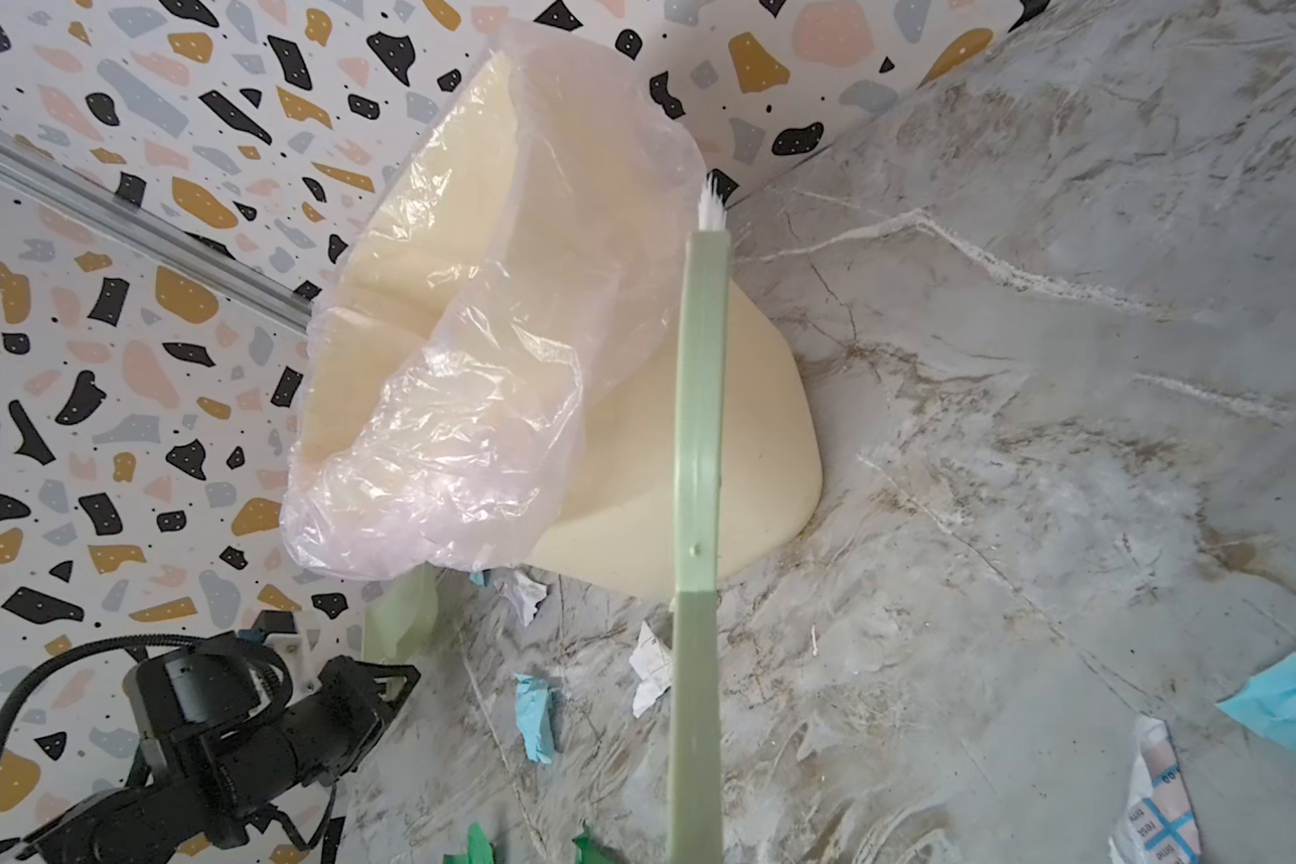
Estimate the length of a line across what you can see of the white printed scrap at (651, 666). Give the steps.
Real size ≈ 5.1 cm
Opposite edges: (649, 626), (654, 702)
Apparent size = √((654 - 649)² + (702 - 626)²) = 76 px
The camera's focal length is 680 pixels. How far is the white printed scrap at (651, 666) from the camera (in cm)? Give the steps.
Depth = focal length × real size / apparent size = 680 × 5.1 / 76 = 45.6 cm
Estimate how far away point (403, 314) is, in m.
0.445
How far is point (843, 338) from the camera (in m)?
0.495
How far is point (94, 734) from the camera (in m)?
0.687
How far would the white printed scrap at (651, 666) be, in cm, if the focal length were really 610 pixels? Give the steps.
Depth = focal length × real size / apparent size = 610 × 5.1 / 76 = 40.9 cm
